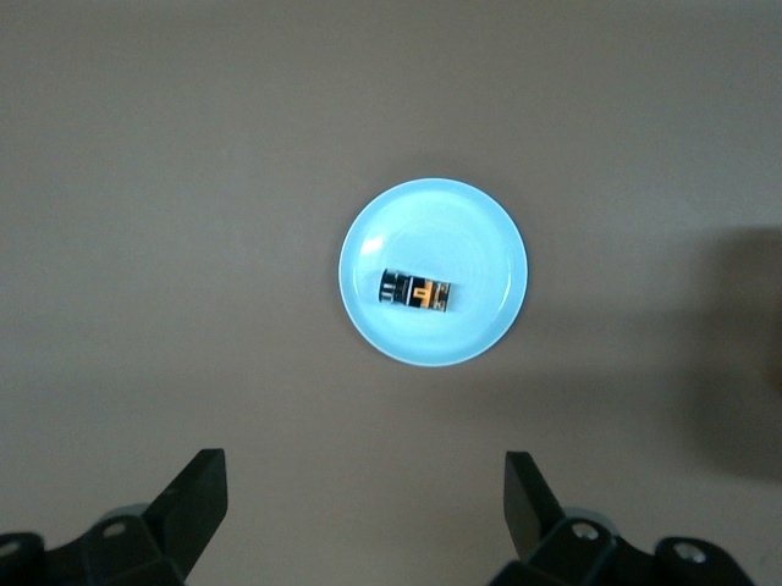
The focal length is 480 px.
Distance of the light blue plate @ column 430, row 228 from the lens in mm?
479 millimetres, roughly.
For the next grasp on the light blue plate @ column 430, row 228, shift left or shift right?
Going by the photo, right.
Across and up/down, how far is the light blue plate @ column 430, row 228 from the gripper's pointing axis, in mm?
Move 46 millimetres to the right and 104 millimetres up.
